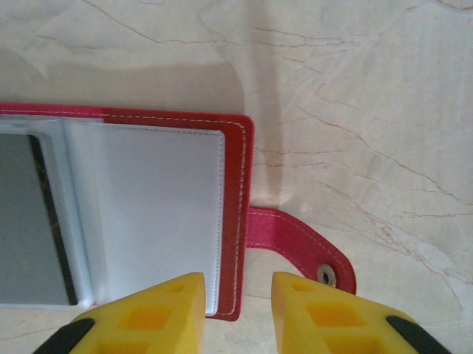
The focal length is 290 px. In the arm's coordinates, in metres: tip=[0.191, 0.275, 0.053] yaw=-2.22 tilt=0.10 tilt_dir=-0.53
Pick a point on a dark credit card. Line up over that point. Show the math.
Dark credit card: pixel (29, 221)
Going straight down, the gripper lands at: (237, 230)
Error right in the picture ≈ -0.090 m
Error up in the picture ≈ 0.004 m
Picture right, in the arm's axes = (cos(yaw), sin(yaw)) = (cos(-2.22), sin(-2.22)) = (-0.605, -0.797)
Picture up, in the arm's axes = (-sin(yaw), cos(yaw)) = (0.797, -0.605)
Move = error right × picture right + error up × picture up = -0.090 × (-0.605, -0.797) + 0.004 × (0.797, -0.605) = (0.058, 0.069) m
New position = tip + move = (0.191, 0.275) + (0.058, 0.069) = (0.249, 0.344) m
Distance to move = √(0.058² + 0.069²) = 0.090 m
Lined up before the move (within 0.02 m)? 0.090 ≥ 0.02, so no
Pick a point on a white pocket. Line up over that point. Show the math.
White pocket: pixel (155, 214)
Going straight down, the gripper lands at: (237, 230)
Error right in the picture ≈ -0.035 m
Error up in the picture ≈ 0.007 m
Picture right, in the arm's axes = (cos(yaw), sin(yaw)) = (cos(-2.22), sin(-2.22)) = (-0.605, -0.797)
Picture up, in the arm's axes = (-sin(yaw), cos(yaw)) = (0.797, -0.605)
Move = error right × picture right + error up × picture up = -0.035 × (-0.605, -0.797) + 0.007 × (0.797, -0.605) = (0.027, 0.024) m
New position = tip + move = (0.191, 0.275) + (0.027, 0.024) = (0.218, 0.299) m
Distance to move = √(0.027² + 0.024²) = 0.036 m
Lined up before the move (within 0.02 m)? 0.036 ≥ 0.02, so no
